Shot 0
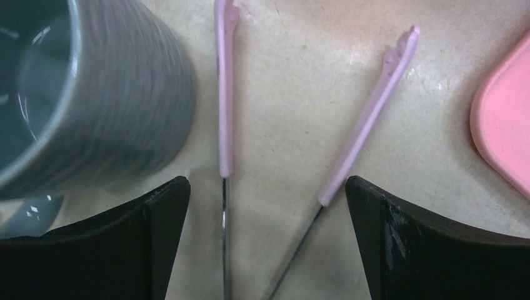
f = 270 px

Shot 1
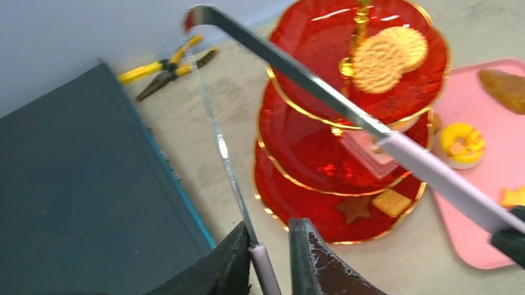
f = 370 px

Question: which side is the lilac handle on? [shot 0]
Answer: right

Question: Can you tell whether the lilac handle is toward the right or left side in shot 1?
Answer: right

